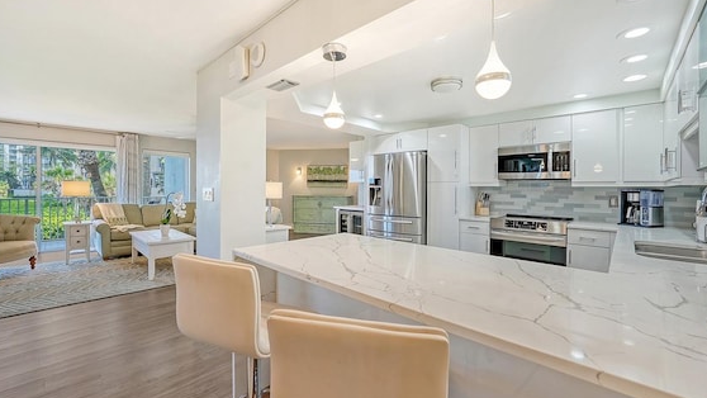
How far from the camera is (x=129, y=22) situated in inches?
81.4

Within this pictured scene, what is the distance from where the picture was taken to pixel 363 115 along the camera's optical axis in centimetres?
426

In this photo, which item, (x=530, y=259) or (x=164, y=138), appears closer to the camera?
(x=530, y=259)

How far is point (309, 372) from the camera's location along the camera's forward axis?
2.38 feet

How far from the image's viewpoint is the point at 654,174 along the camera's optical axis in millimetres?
2990

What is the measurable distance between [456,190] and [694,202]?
2146mm

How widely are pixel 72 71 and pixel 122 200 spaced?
4192mm

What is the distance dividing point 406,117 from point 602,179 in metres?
2.33

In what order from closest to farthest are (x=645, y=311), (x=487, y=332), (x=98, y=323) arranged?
(x=487, y=332), (x=645, y=311), (x=98, y=323)

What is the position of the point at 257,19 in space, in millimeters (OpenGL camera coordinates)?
(-618, 1155, -2012)

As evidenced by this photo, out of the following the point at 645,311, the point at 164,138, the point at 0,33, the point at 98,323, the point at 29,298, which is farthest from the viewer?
the point at 164,138

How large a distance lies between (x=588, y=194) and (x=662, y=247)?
57.9 inches

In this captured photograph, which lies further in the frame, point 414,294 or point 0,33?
point 0,33

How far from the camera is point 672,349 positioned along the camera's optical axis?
27.1 inches

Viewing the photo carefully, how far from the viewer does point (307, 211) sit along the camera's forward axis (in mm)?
8562

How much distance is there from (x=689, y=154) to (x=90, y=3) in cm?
397

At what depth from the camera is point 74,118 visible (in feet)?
16.7

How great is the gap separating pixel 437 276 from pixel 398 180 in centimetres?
317

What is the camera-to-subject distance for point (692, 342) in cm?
72

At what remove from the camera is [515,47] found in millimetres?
2163

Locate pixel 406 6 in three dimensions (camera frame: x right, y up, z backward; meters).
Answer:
(0.22, 0.80, -1.30)

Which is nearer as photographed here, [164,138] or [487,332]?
[487,332]

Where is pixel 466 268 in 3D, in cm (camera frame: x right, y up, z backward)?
(51, -31, -142)
